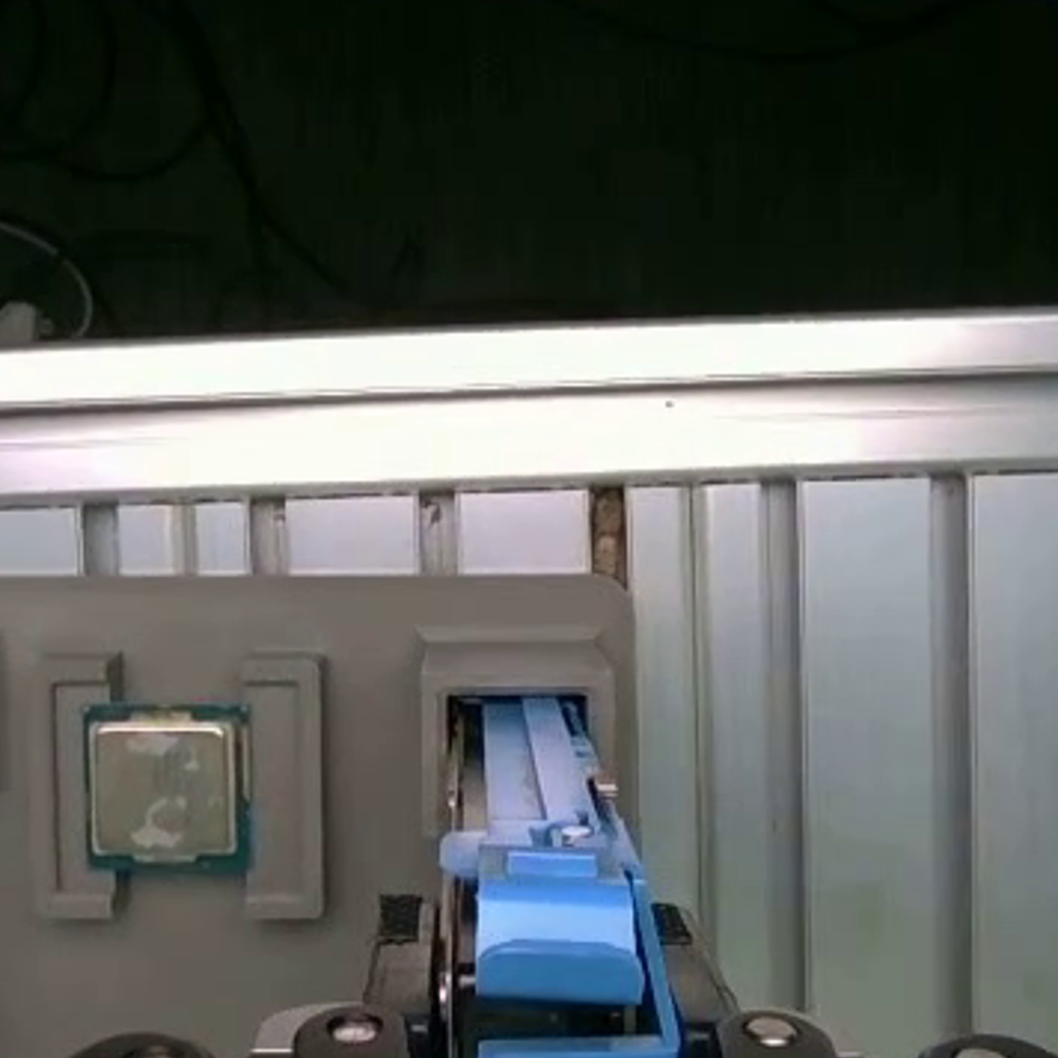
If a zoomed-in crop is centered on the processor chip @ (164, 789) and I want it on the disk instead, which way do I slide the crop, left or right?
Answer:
Right
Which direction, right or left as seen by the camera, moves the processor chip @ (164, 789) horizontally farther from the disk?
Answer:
Left
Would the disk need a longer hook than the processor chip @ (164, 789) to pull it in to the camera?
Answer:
No
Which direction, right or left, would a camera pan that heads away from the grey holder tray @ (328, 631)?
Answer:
Right
